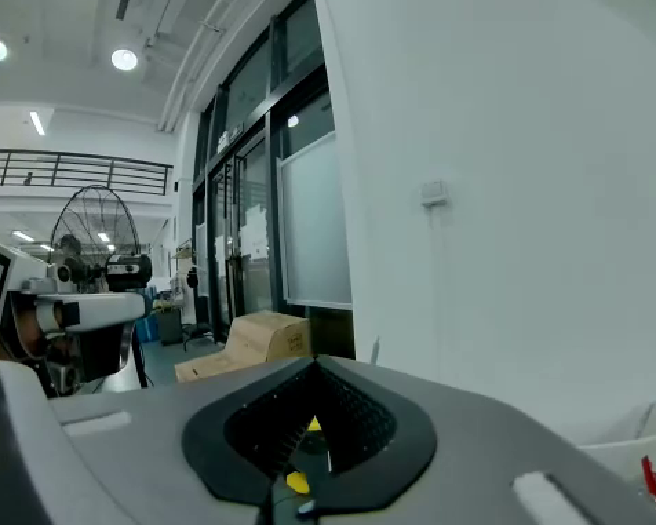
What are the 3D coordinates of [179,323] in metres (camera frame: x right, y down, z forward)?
(-2.248, 0.943, 2.692)

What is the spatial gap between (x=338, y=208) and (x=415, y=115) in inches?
29.64

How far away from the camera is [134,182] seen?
10.642 ft

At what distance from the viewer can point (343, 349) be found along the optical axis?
1579 mm

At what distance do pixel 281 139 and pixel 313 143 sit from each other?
0.498 m

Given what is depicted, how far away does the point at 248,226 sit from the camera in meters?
2.051

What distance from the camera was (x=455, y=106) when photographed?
22.15 inches

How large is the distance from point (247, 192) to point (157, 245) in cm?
366.3

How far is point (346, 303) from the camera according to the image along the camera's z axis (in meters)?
1.324

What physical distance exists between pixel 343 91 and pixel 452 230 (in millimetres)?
827

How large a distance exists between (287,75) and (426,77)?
1.965m

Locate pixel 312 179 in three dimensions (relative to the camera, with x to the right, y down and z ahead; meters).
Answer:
(-0.116, -0.617, 1.479)

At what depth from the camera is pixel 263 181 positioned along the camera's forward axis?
185.8cm

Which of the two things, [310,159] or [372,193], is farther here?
[310,159]

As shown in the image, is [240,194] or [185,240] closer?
[240,194]

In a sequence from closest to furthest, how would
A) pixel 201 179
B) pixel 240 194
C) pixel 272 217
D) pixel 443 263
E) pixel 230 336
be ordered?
pixel 443 263, pixel 230 336, pixel 272 217, pixel 240 194, pixel 201 179

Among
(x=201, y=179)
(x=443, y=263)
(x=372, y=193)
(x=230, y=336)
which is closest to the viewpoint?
(x=443, y=263)

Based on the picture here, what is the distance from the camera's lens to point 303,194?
154.7 cm

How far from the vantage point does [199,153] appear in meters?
3.401

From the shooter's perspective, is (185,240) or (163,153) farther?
(163,153)

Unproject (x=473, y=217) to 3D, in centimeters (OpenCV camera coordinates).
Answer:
(46.2, -14.1, 57.8)

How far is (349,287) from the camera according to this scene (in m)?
1.312

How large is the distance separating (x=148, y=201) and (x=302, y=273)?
433.1 cm
